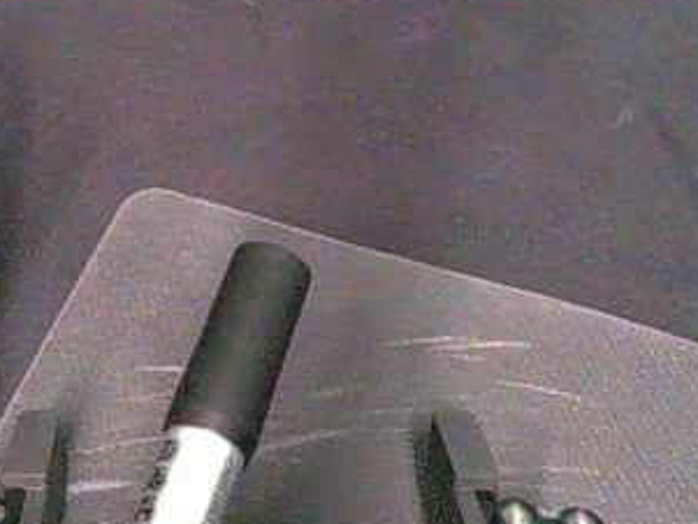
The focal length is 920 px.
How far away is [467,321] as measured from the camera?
221 mm

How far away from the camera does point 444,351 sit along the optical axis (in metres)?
0.216

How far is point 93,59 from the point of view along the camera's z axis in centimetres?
25.7

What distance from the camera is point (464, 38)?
278mm

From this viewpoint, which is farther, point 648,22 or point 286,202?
point 648,22

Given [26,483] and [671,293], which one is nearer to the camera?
[26,483]

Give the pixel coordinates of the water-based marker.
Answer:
(244, 316)

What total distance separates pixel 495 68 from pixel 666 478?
122 millimetres

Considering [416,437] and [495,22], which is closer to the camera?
[416,437]

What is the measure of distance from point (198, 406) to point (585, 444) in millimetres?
83

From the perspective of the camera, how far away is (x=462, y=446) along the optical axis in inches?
6.48

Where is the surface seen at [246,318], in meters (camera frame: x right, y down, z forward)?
(-0.022, 0.012, 0.195)

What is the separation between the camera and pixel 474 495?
0.157m

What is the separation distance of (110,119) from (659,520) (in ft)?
0.529

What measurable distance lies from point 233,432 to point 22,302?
0.213 ft

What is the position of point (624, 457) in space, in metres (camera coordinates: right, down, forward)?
(0.056, 0.040, 0.207)

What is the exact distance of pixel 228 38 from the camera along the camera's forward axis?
0.267 metres

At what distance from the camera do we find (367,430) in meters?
0.203
